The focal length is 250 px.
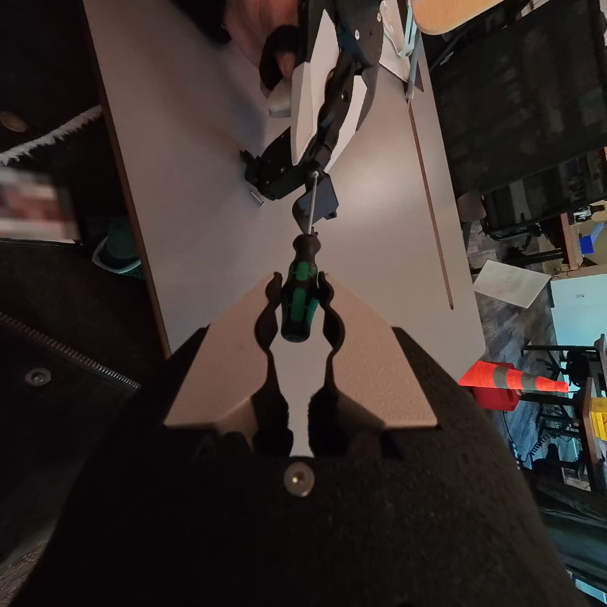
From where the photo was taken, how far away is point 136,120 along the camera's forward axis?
0.222 m

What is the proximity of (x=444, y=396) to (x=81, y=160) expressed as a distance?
0.312m

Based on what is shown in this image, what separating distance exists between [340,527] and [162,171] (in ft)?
0.915

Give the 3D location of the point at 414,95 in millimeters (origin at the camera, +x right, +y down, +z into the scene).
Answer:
(264, -492, 602)

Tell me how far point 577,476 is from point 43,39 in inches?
124.03

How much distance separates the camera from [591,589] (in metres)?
2.211

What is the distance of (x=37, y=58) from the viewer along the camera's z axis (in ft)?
0.646

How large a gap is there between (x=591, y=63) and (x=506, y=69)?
0.199 meters

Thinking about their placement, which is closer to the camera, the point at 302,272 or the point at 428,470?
the point at 428,470

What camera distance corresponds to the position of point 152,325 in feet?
0.713

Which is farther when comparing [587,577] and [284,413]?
[587,577]

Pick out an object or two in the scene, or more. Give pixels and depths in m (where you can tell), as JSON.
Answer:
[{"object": "green-and-black screwdriver", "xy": [300, 295], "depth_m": 0.131}, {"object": "loose screw", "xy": [257, 198]}]

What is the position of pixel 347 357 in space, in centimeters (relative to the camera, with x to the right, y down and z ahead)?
(1.4, 1.7, 8.2)

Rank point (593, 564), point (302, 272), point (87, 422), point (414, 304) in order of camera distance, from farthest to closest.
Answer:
point (593, 564), point (414, 304), point (87, 422), point (302, 272)

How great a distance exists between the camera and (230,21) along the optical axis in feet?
0.778

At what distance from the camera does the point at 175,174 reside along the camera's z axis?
23.7cm

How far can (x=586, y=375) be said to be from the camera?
337.1 centimetres

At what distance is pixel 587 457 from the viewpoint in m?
1.803
